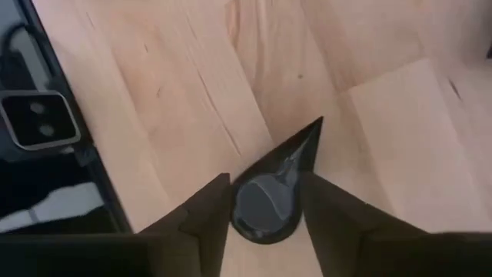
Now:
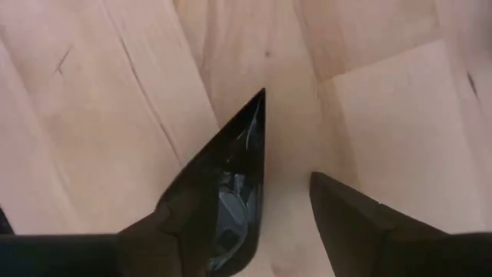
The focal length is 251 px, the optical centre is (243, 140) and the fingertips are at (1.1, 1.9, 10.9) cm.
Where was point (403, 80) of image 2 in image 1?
[401, 88]
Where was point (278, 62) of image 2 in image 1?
[308, 82]
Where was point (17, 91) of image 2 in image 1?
[130, 112]
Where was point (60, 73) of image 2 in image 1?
[158, 97]
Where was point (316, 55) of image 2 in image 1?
[334, 74]
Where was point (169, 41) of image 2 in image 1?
[232, 73]
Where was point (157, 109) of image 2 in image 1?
[225, 120]
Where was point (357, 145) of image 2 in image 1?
[370, 136]
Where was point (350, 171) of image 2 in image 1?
[367, 155]
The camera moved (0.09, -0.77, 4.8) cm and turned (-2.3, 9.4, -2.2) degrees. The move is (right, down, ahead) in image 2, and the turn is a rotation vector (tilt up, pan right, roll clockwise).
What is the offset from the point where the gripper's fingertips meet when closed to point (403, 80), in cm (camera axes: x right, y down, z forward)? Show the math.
In image 1: (401, 88)
Lens distortion: small
Corrected for the turn = (401, 88) rotated by (2.3, -9.4, 2.2) degrees = (351, 87)
Disparity in x = 351 - 403 = -52 px
Pixels from centre = 351 - 243 = 108 px
Depth = (focal length × move right - pixels from centre × move ahead) / disparity = (251 × 0.09 - 108 × 4.8) / (-52) = (22.59 - 518.4) / (-52) = -495.81 / (-52) = 9.5 cm
Right of the camera = (x - centre x) × depth / focal length = (403 - 243) × 9.5 / 251 = 6.1 cm
Down from the camera = (y - centre y) × depth / focal length = (80 - 140) × 9.5 / 251 = -2.3 cm
Offset = (right, down, depth) - fingertips = (6.1, -2.3, 9.5) - (1.1, 1.9, 10.9) = (5.0, -4.2, -1.4) cm
Between the fingers? no
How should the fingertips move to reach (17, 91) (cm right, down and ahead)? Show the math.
In image 1: (130, 112)
Lens distortion: small
Corrected for the turn = (130, 112) rotated by (2.3, -9.4, 2.2) degrees = (77, 93)
Disparity in x = 77 - 17 = 60 px
Pixels from centre = 77 - 243 = -166 px
Depth = (focal length × move right - pixels from centre × move ahead) / disparity = (251 × 0.09 - (-166) × 4.8) / 60 = (22.59 - (-796.8)) / 60 = 819.39 / 60 = 13.7 cm
Right of the camera ≈ -12.5 cm
Down from the camera ≈ -2.7 cm
Offset = (right, down, depth) - fingertips = (-12.5, -2.7, 13.7) - (1.1, 1.9, 10.9) = (-13.6, -4.6, 2.8) cm
Between the fingers? no
